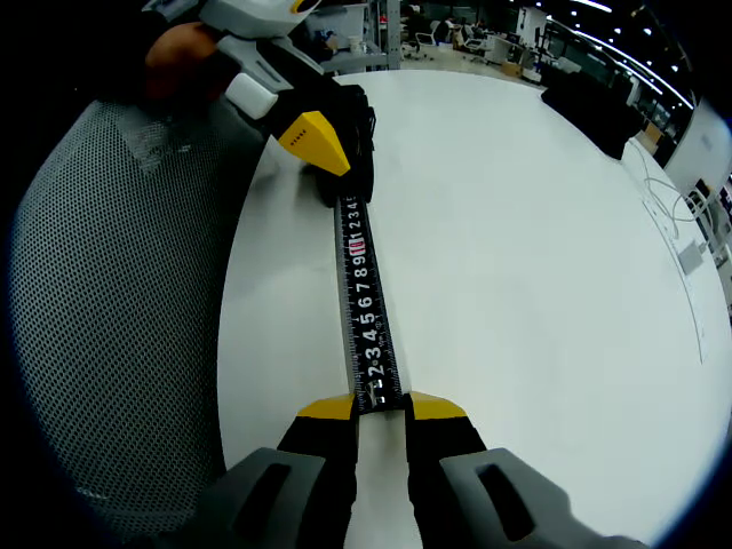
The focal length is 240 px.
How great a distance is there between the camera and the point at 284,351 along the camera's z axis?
141 millimetres

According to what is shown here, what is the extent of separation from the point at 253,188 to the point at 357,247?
5.76 inches

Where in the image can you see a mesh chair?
[116,287]

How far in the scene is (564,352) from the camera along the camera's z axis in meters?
0.128

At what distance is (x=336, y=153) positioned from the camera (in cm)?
13.6

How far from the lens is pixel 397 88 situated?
1.056 ft

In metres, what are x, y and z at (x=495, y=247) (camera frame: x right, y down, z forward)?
(0.091, -0.026, 0.168)

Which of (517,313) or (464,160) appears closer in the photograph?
(517,313)

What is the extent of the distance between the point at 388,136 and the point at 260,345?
0.802 feet

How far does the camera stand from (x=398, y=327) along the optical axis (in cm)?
14.5

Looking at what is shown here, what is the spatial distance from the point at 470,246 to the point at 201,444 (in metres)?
0.245

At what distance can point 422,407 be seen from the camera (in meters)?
0.090

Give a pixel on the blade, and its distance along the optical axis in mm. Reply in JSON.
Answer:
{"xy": [364, 297], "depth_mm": 139}

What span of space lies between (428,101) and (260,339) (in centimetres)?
38.0

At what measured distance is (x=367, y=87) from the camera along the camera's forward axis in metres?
0.329

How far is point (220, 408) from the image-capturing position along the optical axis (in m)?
0.123

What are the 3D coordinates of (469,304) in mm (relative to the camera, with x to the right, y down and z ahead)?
(61, 15, 149)

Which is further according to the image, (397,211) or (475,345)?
(397,211)

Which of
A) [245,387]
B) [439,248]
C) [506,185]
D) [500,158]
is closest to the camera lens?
[245,387]
